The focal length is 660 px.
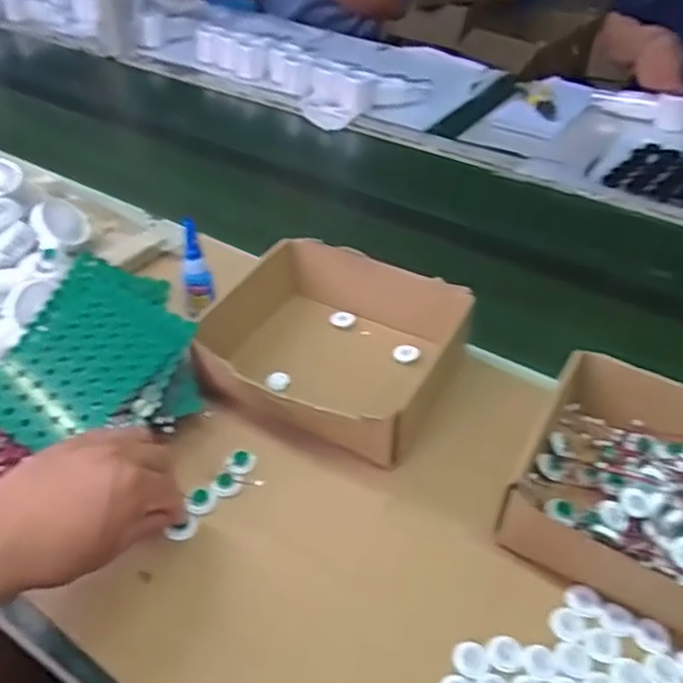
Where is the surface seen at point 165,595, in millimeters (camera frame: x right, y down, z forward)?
(-125, 180, 467)

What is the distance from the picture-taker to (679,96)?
1.114 metres

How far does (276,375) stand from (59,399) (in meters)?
0.192

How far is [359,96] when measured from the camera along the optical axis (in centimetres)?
111.3

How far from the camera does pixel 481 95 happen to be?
120.6cm

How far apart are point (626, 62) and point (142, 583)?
115.4 centimetres

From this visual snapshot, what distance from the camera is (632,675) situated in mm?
426

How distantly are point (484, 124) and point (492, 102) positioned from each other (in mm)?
98

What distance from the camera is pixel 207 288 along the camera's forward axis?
2.216 feet

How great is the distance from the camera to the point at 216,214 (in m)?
1.485

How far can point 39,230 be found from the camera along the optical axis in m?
0.707

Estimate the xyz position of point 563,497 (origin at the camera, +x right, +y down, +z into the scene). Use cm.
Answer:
(17.4, 12.3, 51.6)

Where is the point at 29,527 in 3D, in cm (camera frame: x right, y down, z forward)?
(-17.7, 10.6, 37.4)

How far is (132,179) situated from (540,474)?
1.234m

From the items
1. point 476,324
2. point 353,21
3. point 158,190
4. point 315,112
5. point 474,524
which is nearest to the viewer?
point 474,524

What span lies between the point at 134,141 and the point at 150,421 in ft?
3.539

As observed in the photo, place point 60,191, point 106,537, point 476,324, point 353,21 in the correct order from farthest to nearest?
1. point 353,21
2. point 476,324
3. point 60,191
4. point 106,537

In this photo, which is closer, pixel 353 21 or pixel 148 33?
pixel 148 33

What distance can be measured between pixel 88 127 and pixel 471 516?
133.2cm

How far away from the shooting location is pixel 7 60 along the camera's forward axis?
152.9 centimetres

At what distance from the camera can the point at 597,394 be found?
57.3 cm

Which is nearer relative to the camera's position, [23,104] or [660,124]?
[660,124]

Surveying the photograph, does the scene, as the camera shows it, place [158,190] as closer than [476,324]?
No
